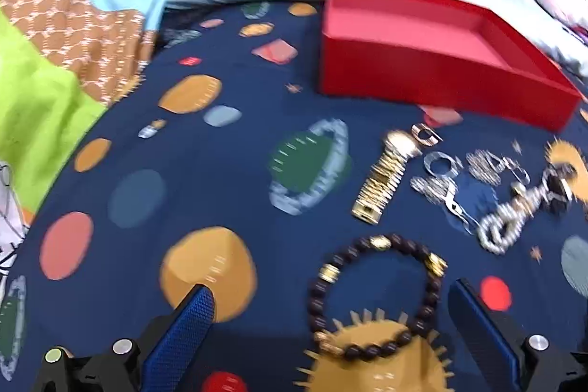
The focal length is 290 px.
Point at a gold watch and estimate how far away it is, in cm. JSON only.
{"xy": [382, 180], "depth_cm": 16.5}
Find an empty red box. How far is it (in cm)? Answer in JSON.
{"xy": [441, 57], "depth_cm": 17.4}
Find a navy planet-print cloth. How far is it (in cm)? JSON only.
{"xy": [234, 185], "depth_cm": 15.7}
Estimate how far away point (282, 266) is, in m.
0.132
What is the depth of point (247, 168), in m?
0.165
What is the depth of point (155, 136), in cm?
17.8
